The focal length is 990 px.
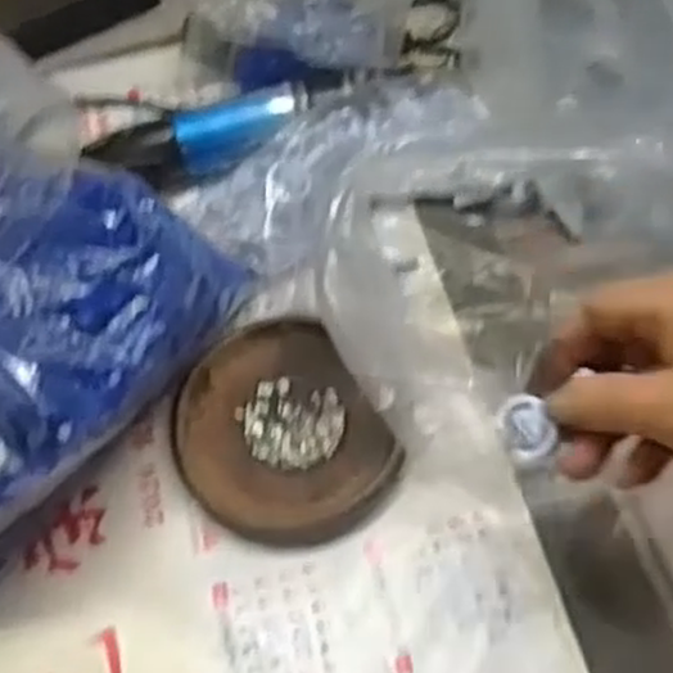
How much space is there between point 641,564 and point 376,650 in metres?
0.13

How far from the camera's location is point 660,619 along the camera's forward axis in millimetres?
444

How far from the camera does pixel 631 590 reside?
17.87 inches

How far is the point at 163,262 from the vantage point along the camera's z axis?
465mm

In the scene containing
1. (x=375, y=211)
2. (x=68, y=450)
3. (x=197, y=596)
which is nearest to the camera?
(x=68, y=450)

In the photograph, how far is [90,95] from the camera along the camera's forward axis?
629 mm

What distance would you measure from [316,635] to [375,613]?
2.8 centimetres

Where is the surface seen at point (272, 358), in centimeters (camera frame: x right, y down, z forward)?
(-3.2, 1.1, 52.0)

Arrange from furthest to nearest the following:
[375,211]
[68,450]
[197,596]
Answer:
[375,211], [197,596], [68,450]

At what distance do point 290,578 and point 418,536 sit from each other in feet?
0.20

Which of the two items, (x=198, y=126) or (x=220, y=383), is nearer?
(x=220, y=383)

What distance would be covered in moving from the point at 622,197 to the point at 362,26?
16.9 cm

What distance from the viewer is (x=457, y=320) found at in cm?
52.5

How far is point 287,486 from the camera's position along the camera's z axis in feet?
1.58

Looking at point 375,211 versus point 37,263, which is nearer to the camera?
point 37,263

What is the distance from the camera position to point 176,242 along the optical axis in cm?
47.1

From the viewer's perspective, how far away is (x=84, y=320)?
441 millimetres

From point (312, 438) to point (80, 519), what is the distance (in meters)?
0.12

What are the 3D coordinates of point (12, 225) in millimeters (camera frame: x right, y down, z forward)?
(-129, -45, 401)

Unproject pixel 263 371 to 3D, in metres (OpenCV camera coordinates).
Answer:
(-0.037, 0.017, 0.516)

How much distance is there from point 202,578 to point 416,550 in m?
0.10

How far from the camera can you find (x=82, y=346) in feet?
1.45

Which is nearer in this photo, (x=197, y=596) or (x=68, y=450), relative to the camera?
(x=68, y=450)
